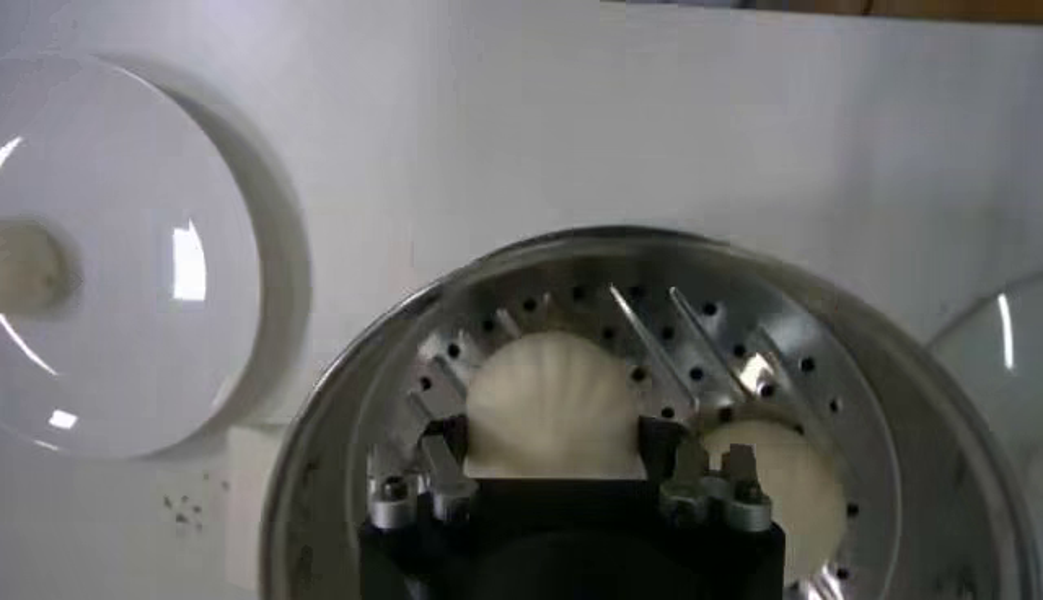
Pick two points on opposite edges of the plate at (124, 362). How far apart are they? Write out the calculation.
Actual span ≈ 30.8 cm
Edge pixels: (130, 74), (130, 455)
Span in pixels = 455 − 74 = 381 px
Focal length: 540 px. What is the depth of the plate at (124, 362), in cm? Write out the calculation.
Depth = focal length × actual span / span in pixels = 540 × 30.8 / 381 = 43.7 cm
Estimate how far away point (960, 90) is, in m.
0.360
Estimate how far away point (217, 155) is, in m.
0.392
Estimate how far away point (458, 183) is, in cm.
40.1
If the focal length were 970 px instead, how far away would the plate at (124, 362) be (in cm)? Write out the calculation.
Depth = focal length × actual span / span in pixels = 970 × 30.8 / 381 = 78.4 cm
